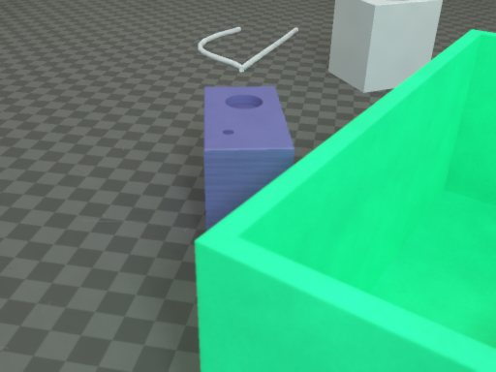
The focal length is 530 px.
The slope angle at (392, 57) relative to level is 90 deg.
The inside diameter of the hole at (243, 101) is 2 centimetres.
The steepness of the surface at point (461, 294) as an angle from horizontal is 0 deg.
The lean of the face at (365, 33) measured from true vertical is 0 deg.
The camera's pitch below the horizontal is 31 deg.
